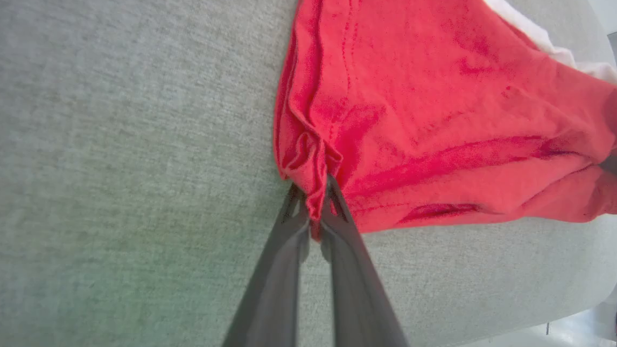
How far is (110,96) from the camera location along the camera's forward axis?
8.0cm

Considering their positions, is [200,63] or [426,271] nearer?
[200,63]

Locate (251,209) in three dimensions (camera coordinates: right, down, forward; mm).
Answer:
(-23, 14, 105)

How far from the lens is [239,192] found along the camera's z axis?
0.102 meters

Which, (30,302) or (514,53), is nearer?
(30,302)

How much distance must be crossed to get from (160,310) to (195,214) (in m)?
0.038

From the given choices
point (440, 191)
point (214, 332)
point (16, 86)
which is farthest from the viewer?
point (440, 191)

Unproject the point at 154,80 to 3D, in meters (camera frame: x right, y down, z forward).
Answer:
(-0.051, -0.031, 0.085)

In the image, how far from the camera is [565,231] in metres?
0.240

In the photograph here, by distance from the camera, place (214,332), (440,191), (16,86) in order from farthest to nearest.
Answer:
(440,191) > (214,332) > (16,86)

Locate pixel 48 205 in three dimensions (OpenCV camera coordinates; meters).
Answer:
(-0.080, 0.010, 0.077)

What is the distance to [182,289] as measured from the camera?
0.099 m

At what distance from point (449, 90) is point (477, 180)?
0.055 m

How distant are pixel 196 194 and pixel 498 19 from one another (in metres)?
0.192

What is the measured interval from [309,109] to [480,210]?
0.414ft

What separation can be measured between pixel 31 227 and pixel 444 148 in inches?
7.09

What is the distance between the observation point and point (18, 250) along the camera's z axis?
0.075m

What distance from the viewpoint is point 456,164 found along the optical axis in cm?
15.4

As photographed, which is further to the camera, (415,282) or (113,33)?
(415,282)

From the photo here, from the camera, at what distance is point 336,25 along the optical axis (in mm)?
116

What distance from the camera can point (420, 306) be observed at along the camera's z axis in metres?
0.158

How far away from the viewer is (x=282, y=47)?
105 mm

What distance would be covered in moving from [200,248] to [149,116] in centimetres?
5.1
